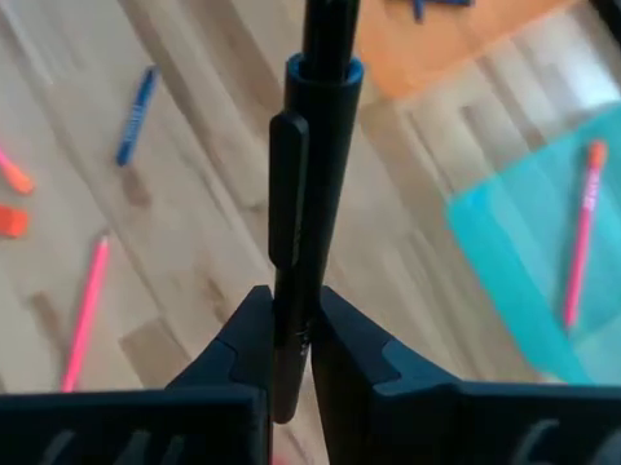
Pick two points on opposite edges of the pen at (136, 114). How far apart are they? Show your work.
True size ≈ 9.1 cm
Edges: (120, 165), (153, 66)
Size in the image = sqrt((153 - 120)^2 + (165 - 66)^2) = 104 px
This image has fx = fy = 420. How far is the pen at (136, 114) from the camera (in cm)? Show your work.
Distance from the camera = focal length * true size / size in the image = 420 * 9.1 / 104 = 36.8 cm
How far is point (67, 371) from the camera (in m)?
0.319
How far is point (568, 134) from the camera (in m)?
0.394
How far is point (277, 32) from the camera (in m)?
0.374
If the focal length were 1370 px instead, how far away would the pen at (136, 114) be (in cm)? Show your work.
Distance from the camera = focal length * true size / size in the image = 1370 * 9.1 / 104 = 119.9 cm
